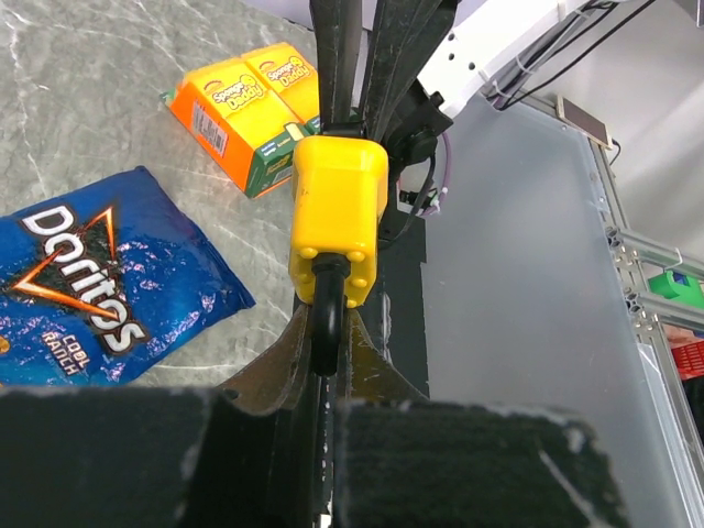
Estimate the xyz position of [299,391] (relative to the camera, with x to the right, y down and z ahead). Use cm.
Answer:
(-0.9, 2.3, 7.9)

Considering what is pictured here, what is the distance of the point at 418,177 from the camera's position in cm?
58.9

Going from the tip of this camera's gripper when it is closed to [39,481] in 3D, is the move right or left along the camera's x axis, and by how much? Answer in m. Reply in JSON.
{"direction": "left", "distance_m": 0.017}

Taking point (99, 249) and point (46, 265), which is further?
point (99, 249)

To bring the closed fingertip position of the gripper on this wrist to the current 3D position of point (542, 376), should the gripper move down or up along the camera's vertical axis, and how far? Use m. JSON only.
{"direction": "down", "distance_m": 0.120}

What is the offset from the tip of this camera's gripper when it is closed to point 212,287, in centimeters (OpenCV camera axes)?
(-11.3, 0.0, 22.2)

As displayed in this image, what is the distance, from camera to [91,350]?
0.320m

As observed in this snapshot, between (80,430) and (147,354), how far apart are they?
34.0 centimetres

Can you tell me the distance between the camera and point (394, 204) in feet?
1.789

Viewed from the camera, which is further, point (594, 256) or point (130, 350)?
point (594, 256)

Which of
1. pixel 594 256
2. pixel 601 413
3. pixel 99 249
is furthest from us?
pixel 594 256

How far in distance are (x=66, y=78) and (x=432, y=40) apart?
0.443 metres

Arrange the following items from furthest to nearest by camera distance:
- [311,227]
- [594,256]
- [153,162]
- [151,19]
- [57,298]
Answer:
[594,256]
[151,19]
[153,162]
[57,298]
[311,227]

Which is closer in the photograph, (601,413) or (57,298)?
(57,298)

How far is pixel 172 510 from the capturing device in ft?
0.099

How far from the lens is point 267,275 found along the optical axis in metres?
0.441

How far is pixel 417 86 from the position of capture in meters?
0.429

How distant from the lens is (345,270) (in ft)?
0.373

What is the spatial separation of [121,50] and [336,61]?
18.52 inches

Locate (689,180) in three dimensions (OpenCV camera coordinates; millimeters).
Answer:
(867, -220, 1090)

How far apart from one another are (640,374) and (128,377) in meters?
0.666

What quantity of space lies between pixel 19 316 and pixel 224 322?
0.155m

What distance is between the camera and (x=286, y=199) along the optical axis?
49.0 centimetres

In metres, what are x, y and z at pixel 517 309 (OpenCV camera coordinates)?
(0.221, 0.057, 0.569)

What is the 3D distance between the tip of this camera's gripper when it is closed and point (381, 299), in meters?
0.336

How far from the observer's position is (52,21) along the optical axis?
46.1 centimetres

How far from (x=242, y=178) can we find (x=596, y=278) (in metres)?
0.560
